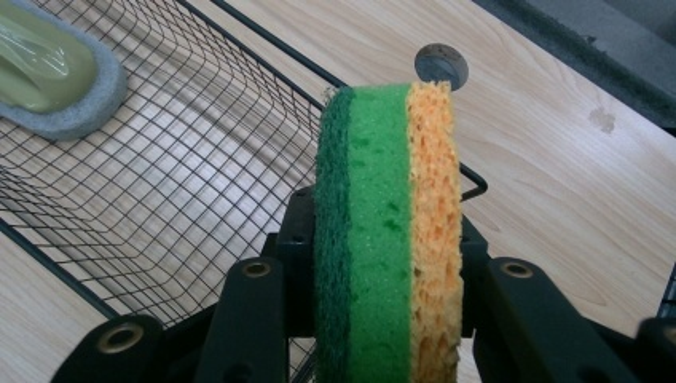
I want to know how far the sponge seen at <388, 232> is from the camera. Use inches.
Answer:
2.6 inches.
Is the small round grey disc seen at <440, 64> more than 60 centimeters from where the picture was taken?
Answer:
No.
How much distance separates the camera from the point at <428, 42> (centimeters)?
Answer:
30.6 centimeters.
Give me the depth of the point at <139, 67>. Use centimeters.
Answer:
26.5 centimeters.
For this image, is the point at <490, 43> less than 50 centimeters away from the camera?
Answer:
Yes.
